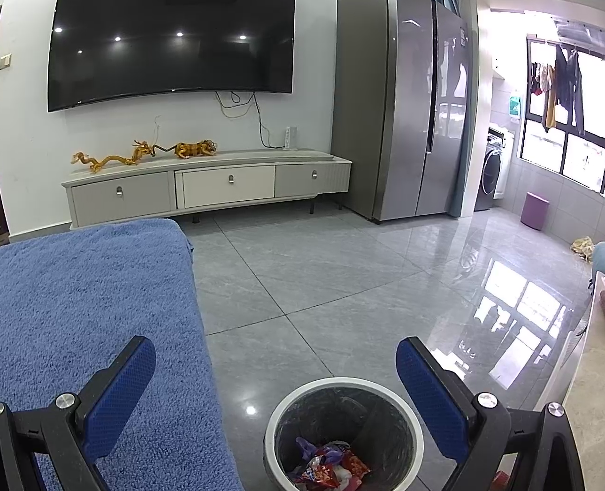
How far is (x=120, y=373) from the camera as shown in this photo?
0.248 feet

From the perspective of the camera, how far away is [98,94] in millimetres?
1167

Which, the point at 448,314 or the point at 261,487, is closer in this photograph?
the point at 261,487

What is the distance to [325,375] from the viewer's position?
78.0cm

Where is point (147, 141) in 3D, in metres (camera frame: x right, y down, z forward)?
(-0.926, -0.644, 1.492)

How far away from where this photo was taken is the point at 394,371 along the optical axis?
0.807 m

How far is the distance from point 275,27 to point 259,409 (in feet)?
6.710

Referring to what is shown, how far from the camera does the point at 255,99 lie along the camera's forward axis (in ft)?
5.685

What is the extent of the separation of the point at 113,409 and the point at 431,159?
2.218m

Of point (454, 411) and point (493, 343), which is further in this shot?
point (493, 343)

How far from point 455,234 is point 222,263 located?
1.658 metres

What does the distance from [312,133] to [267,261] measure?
1.175m

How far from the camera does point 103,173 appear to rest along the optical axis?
1.219 metres

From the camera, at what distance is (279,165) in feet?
5.634

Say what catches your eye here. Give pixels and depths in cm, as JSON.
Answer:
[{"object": "grey tile floor", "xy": [327, 268], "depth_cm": 134.3}, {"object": "trash bin", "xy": [344, 388], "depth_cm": 45.8}]

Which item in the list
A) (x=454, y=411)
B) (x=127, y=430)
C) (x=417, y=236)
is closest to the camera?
(x=454, y=411)

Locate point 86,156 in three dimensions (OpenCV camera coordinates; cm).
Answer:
(-118.2, -51.3, 121.8)

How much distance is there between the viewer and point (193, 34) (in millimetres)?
1294
